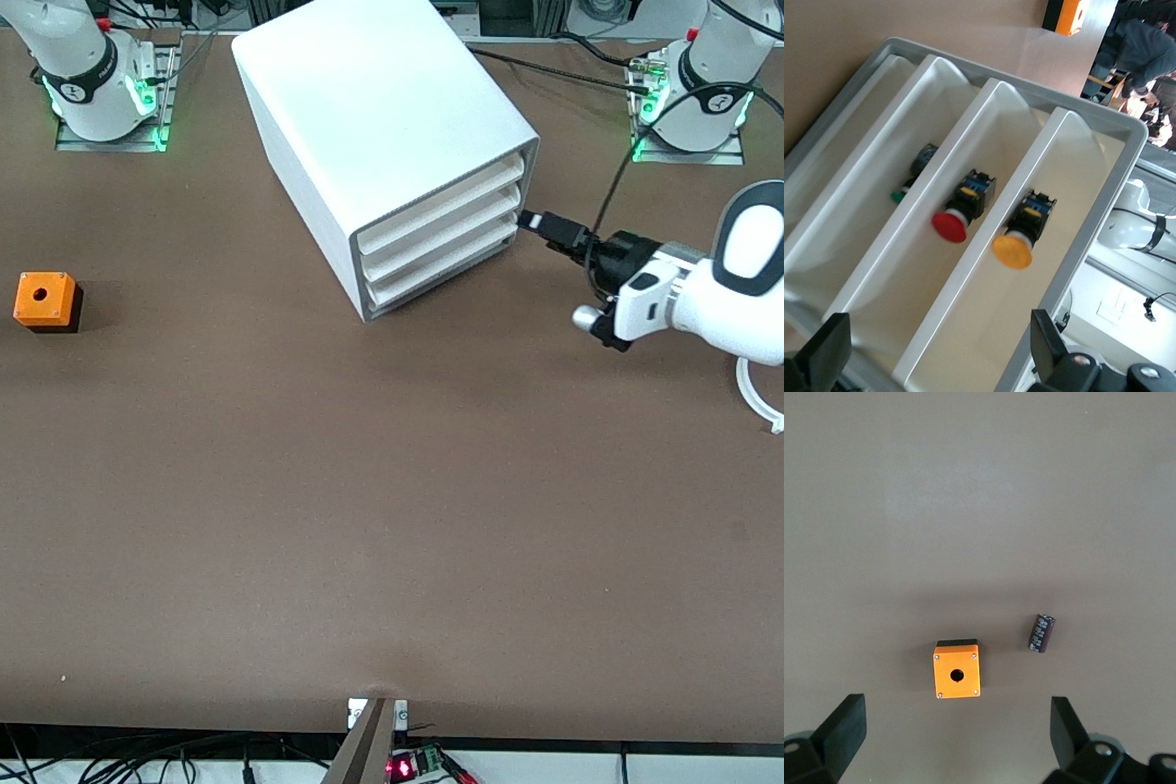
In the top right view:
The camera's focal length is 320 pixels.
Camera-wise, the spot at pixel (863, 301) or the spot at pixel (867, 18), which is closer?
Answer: The spot at pixel (863, 301).
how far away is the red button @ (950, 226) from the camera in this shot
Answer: 29.5 centimeters.
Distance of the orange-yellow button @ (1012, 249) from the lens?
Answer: 27.9 centimeters.
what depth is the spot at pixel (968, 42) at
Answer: 49.1 centimeters.
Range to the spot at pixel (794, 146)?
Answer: 31.3 centimeters.
